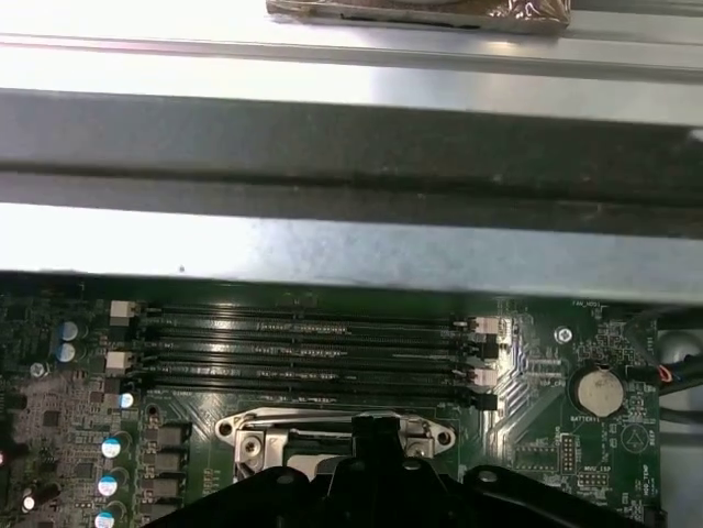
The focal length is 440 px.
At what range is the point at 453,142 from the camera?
1.72 inches

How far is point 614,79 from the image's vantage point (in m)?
0.234

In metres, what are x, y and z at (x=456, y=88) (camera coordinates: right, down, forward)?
(0.057, -0.096, 0.231)

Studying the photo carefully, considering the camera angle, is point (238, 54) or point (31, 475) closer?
point (31, 475)

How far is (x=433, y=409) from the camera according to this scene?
188mm

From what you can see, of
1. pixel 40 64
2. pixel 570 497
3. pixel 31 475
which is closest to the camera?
pixel 570 497

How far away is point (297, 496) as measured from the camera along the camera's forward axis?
0.099m

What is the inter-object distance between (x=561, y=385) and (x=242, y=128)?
19.2 cm

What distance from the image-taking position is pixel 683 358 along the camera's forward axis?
8.10 inches

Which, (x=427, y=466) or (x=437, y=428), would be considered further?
(x=437, y=428)

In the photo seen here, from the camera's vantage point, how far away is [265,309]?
0.190 meters

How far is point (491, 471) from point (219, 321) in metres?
0.126

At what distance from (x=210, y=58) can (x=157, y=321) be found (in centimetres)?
14.1

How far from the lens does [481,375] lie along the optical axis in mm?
175

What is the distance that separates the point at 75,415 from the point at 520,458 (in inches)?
7.58

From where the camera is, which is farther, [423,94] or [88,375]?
[423,94]

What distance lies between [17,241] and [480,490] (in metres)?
0.103

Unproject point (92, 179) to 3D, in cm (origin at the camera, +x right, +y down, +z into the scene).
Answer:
(-2.6, -0.9, 4.4)

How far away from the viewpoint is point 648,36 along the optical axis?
9.28 inches

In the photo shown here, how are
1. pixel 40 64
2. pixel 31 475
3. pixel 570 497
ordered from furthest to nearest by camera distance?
1. pixel 40 64
2. pixel 31 475
3. pixel 570 497

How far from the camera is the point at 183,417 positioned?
18.6 centimetres

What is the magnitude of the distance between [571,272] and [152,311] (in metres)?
0.177

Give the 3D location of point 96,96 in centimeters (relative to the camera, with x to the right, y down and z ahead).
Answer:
(-2.5, -1.7, 4.3)
